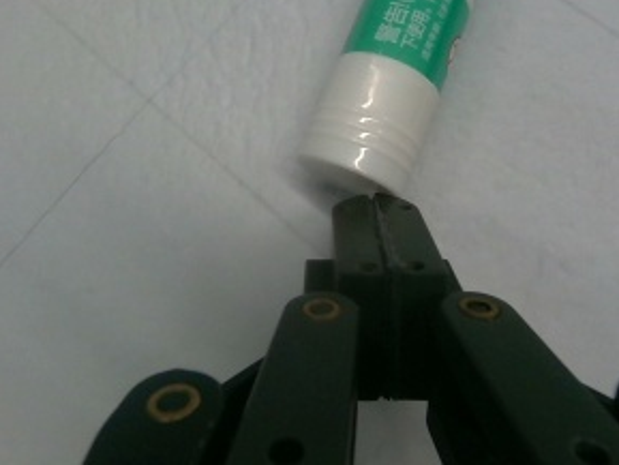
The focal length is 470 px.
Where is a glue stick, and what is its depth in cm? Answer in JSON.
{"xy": [382, 95], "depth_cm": 10.9}
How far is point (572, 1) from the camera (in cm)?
12.2
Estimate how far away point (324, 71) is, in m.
0.126
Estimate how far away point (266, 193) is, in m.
0.122
